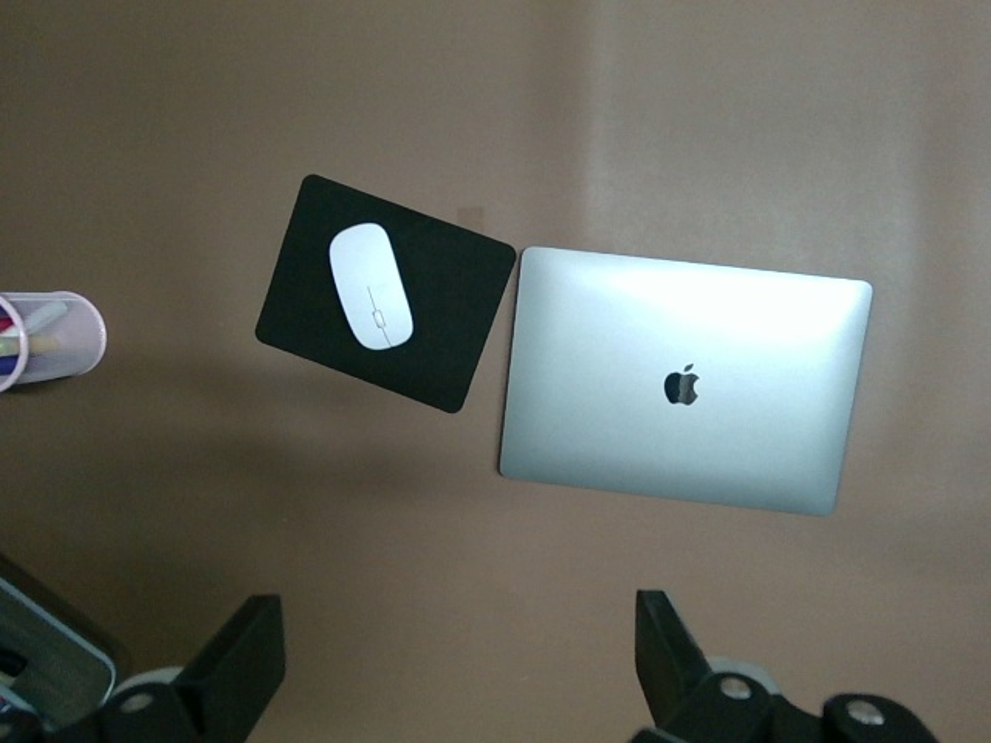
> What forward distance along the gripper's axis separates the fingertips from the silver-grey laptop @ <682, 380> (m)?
Around 0.370 m to go.
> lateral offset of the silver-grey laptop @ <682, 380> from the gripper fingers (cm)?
It's 17.0 cm to the right.
